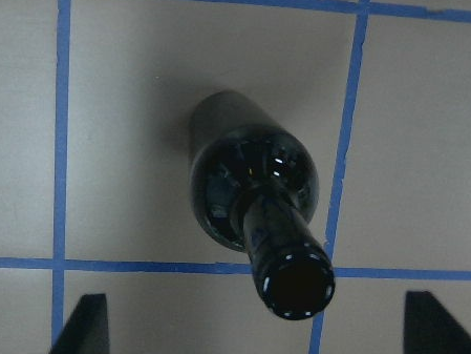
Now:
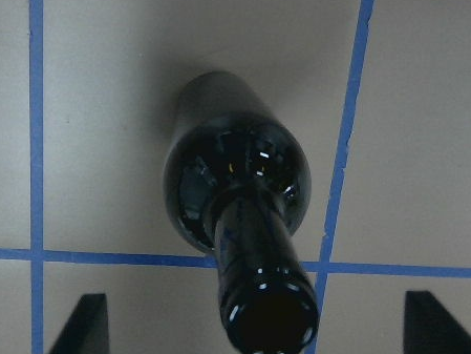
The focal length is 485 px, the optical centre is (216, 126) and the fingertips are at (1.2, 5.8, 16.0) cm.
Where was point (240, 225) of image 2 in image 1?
[265, 215]
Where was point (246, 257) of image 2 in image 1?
[272, 239]
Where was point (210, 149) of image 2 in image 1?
[231, 157]
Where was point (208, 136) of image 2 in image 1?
[229, 145]
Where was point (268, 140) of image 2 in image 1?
[281, 148]
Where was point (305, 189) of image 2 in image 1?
[314, 191]
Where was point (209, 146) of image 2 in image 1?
[230, 154]
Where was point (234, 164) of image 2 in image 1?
[253, 169]
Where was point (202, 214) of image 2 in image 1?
[229, 212]
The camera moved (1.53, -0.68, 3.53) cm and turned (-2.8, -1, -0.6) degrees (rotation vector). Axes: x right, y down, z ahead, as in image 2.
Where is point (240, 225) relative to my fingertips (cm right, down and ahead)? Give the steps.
Same point in image 1: (265, 215)
Lens distortion: small
With the camera's turn undone = (265, 215) rotated by (2.8, 1, 0.6) degrees = (272, 191)
Shift in y = 191 − 225 = -34 px
Pixels from centre = 191 − 126 = 65 px
Depth = (focal length × move down − pixels from centre × move ahead) / shift = (485 × (-0.68) − 65 × 3.53) / (-34) = (-329.8 − 229.45) / (-34) = -559.25 / (-34) = 16.4 cm
Right of the camera = (x − centre x) × depth / focal length = (240 − 216) × 16.4 / 485 = 0.8 cm
Down from the camera = (y − centre y) × depth / focal length = (225 − 126) × 16.4 / 485 = 3.3 cm
From the fingertips = (right, down, depth) − fingertips = (0.8, 3.3, 16.4) − (1.2, 5.8, 16.0) = (-0.4, -2.5, 0.4) cm
Would the fingertips close on that exact spot? no
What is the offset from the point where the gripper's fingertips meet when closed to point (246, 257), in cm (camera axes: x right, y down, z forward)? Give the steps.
Same point in image 1: (272, 239)
Lens distortion: small
With the camera's turn undone = (272, 239) rotated by (2.8, 1, 0.6) degrees = (279, 215)
Shift in y = 215 − 257 = -42 px
Pixels from centre = 215 − 126 = 89 px
Depth = (focal length × move down − pixels from centre × move ahead) / shift = (485 × (-0.68) − 89 × 3.53) / (-42) = (-329.8 − 314.17) / (-42) = -643.97 / (-42) = 15.3 cm
Right of the camera = (x − centre x) × depth / focal length = (246 − 216) × 15.3 / 485 = 0.9 cm
Down from the camera = (y − centre y) × depth / focal length = (257 − 126) × 15.3 / 485 = 4.1 cm
From the fingertips = (right, down, depth) − fingertips = (0.9, 4.1, 15.3) − (1.2, 5.8, 16.0) = (-0.3, -1.7, -0.7) cm
Would the fingertips close on that exact spot? maybe
